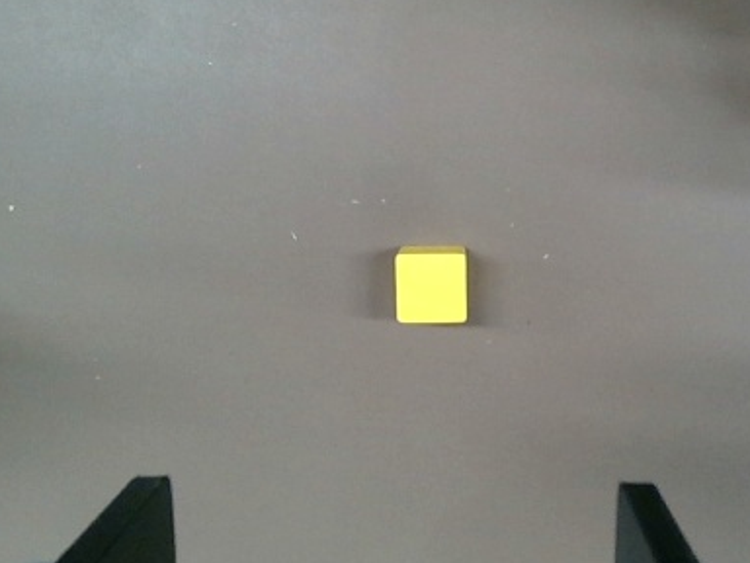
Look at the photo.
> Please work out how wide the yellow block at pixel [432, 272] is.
50 millimetres
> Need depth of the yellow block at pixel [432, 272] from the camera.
535 millimetres
